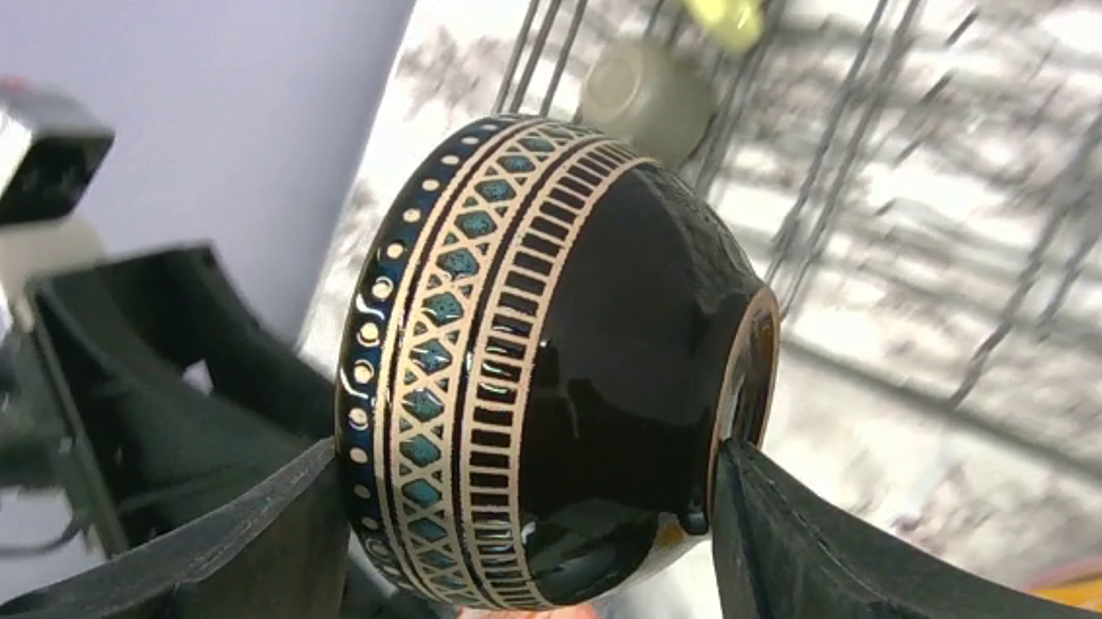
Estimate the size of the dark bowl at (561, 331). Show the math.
Actual size ~ 8.8 cm
Opposite edges: (503, 607), (607, 138)
Size in the image = sqrt((607 - 503)**2 + (607 - 138)**2) = 480 px
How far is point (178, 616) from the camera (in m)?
0.081
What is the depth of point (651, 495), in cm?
13.2
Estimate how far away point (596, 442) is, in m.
0.125
